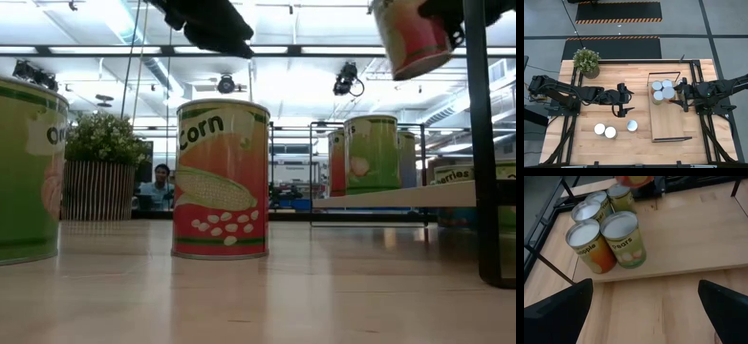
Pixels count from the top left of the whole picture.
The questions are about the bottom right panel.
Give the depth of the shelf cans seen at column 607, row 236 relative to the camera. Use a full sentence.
The shelf cans seen at column 607, row 236 has a depth from the camera of 0.257 meters.

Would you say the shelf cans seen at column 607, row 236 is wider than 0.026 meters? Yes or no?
yes

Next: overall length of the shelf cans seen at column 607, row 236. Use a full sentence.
The real-world length of the shelf cans seen at column 607, row 236 comes to approximately 0.115 meters.

